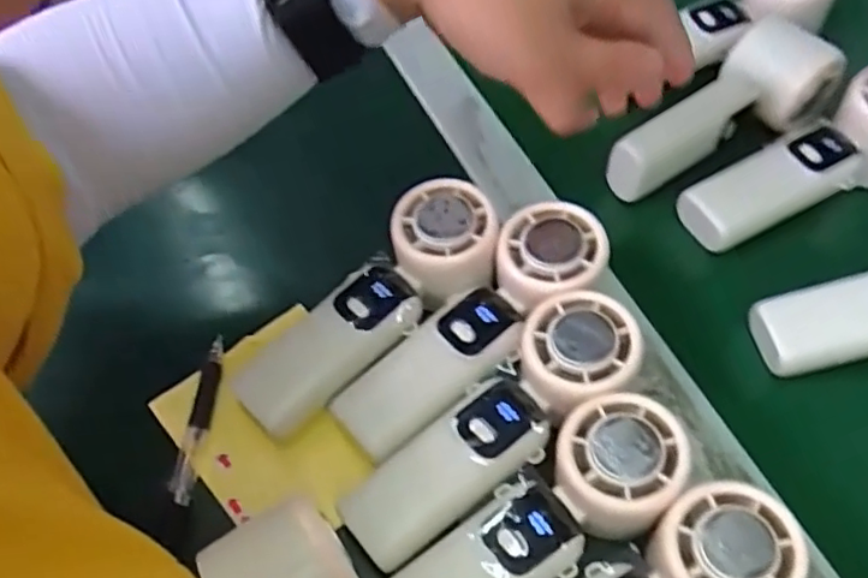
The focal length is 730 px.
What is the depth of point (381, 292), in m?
0.370
